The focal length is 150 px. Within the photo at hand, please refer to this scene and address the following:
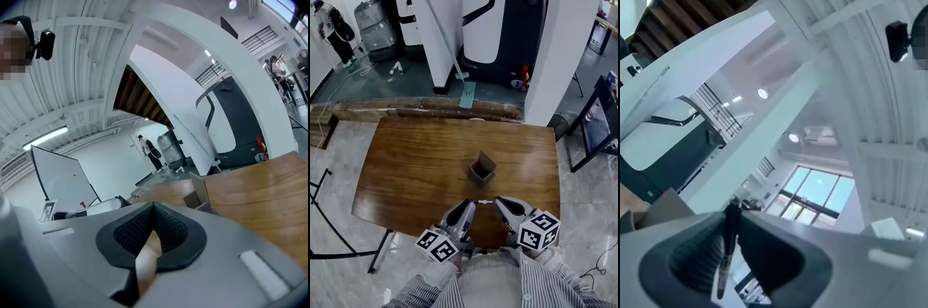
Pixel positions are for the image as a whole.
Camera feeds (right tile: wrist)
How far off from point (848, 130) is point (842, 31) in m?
1.39

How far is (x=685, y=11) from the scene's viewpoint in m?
1.32

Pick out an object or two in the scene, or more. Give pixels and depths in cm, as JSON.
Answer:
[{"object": "pen holder", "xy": [661, 207], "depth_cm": 21.0}]

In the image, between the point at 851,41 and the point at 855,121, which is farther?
the point at 855,121

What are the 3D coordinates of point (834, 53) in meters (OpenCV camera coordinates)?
(0.801, -1.162, 1.610)

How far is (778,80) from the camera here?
575.6cm

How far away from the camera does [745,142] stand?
100.7 centimetres

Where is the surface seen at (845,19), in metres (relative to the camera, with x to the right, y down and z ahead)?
(0.779, -1.218, 1.110)

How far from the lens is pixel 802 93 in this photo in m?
1.35

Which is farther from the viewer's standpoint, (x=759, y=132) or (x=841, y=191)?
(x=841, y=191)

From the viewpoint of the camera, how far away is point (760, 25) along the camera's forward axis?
5.751 ft

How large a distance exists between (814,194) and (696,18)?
730.1 cm

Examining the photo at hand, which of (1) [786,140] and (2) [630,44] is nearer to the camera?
(2) [630,44]

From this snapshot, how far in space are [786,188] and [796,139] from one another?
8.326ft

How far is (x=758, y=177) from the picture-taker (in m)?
7.59

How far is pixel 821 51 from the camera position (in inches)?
60.74

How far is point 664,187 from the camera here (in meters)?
0.99

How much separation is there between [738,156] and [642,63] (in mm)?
1554
